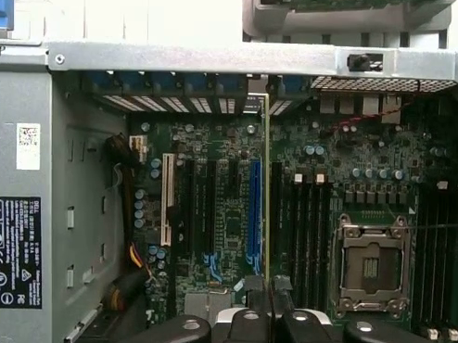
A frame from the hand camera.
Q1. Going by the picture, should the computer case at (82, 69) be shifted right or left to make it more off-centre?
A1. left

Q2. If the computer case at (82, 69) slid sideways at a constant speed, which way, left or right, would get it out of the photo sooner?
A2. left

